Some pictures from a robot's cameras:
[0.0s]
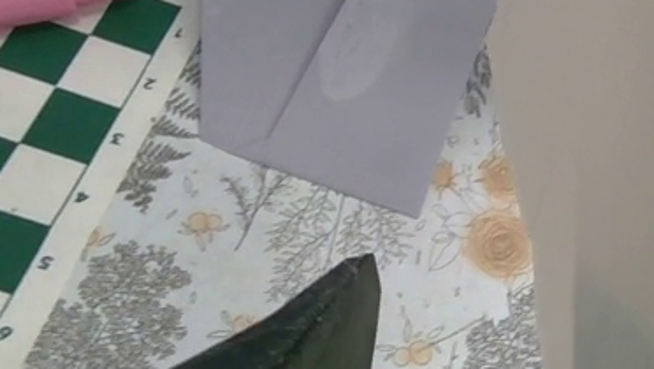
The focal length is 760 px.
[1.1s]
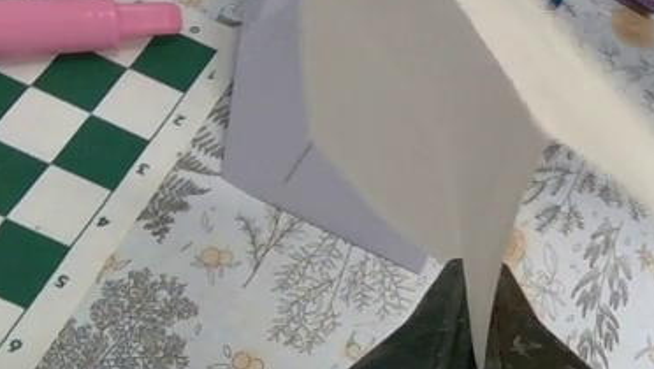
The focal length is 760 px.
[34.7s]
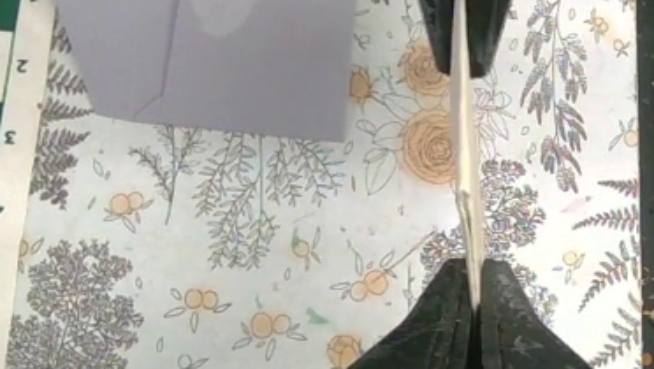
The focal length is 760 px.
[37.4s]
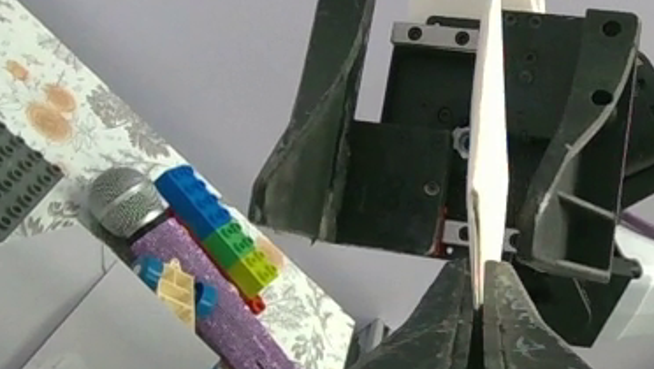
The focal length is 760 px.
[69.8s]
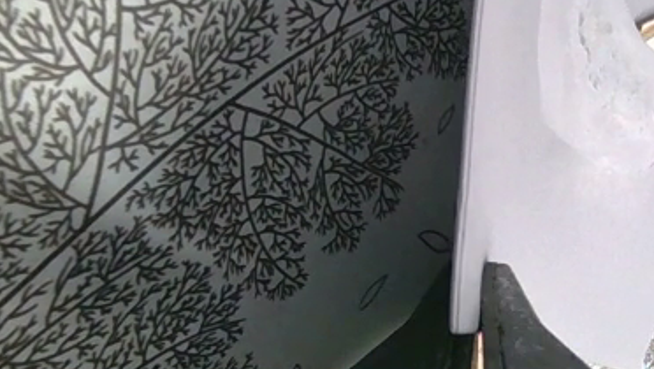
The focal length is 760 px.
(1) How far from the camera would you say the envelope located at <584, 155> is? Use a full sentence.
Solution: The distance from the camera to the envelope located at <584, 155> is 7.0 inches.
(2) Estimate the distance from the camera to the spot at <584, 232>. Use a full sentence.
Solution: The camera sees the spot at <584, 232> at a depth of 7.5 inches.
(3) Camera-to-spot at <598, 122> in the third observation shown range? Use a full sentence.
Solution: From the look of it, the spot at <598, 122> in the third observation shown is 15.3 inches from the camera.
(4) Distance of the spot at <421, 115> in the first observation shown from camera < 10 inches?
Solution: Nope.
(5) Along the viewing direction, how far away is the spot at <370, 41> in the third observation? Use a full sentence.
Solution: The distance from the camera to the spot at <370, 41> in the third observation comes out to 16.0 inches.
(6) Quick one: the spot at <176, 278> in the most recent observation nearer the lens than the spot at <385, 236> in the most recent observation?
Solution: Yep.
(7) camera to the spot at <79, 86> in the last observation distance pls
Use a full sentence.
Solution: From the look of it, the spot at <79, 86> in the last observation is 3.4 inches from the camera.
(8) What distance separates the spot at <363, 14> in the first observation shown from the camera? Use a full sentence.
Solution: The scene depth at the spot at <363, 14> in the first observation shown is 17.5 inches.
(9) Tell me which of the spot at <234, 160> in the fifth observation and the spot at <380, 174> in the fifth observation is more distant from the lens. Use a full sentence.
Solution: Of the spot at <234, 160> in the fifth observation and the spot at <380, 174> in the fifth observation, the one with the larger depth is the spot at <380, 174> in the fifth observation.
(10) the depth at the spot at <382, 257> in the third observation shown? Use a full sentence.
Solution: The estimated depth of the spot at <382, 257> in the third observation shown from the camera is 15.5 inches.
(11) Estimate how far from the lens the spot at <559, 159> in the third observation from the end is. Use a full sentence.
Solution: The camera sees the spot at <559, 159> in the third observation from the end at a depth of 15.3 inches.
